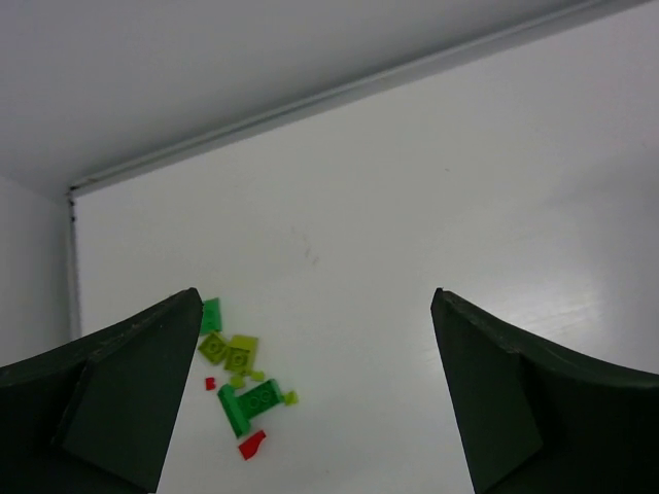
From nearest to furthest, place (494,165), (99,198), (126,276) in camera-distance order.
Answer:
1. (494,165)
2. (126,276)
3. (99,198)

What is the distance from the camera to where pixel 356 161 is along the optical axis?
59.5 centimetres

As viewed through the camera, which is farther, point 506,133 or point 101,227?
point 101,227

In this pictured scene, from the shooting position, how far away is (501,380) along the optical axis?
0.09 m

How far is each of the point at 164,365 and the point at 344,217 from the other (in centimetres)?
46.5

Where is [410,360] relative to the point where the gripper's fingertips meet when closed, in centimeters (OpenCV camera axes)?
(10.2, 12.2, 34.9)

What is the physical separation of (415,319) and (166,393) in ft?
1.40

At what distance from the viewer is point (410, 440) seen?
1.543ft

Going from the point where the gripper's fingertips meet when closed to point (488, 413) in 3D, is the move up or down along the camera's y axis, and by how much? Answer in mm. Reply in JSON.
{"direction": "down", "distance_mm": 22}

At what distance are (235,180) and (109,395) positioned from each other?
1.823ft

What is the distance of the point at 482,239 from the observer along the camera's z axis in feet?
1.74

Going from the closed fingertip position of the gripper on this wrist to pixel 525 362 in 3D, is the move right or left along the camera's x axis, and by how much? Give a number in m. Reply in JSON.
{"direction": "right", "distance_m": 0.045}

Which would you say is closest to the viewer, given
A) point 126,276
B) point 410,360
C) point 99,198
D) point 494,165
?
point 410,360

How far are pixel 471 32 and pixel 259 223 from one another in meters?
0.45

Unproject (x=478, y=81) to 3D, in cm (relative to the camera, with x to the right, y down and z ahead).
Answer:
(21.8, -24.9, 60.3)

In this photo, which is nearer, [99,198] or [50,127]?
[50,127]

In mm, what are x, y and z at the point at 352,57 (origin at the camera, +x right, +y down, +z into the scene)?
(30, -296, 625)

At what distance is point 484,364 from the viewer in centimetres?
9.9

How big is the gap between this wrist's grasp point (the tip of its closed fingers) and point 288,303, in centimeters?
40.4

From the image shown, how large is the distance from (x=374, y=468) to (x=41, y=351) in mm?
520

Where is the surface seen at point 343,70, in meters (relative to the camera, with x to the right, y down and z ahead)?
(0.016, -0.284, 0.645)

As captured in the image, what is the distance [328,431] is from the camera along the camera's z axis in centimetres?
48.8

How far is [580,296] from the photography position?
19.24 inches

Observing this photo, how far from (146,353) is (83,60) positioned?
1.807ft

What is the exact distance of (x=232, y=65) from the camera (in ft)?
1.89

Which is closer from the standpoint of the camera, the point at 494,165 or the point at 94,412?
the point at 94,412

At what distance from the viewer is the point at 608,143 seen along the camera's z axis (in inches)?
21.34
